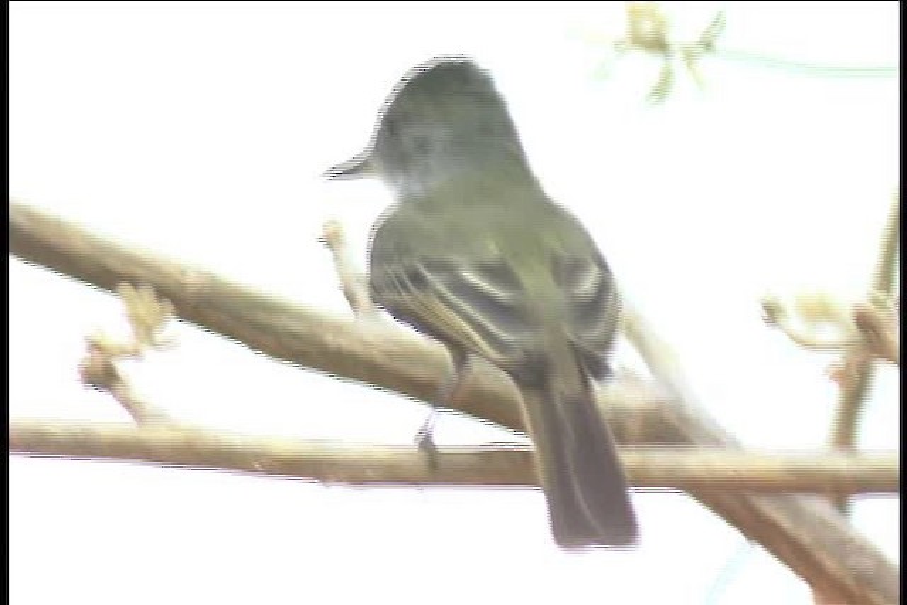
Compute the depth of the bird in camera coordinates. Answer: 46.0 centimeters
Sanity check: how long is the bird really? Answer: 11.8 centimeters
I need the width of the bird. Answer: 4.6 centimeters
